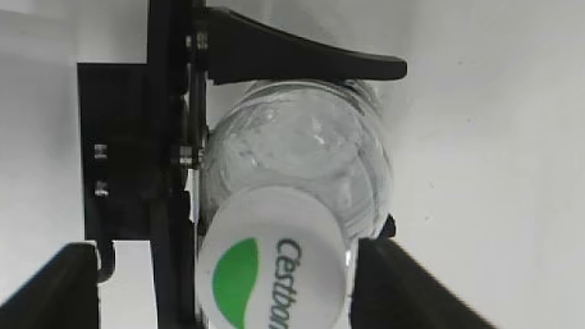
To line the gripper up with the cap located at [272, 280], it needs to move 9 mm right.
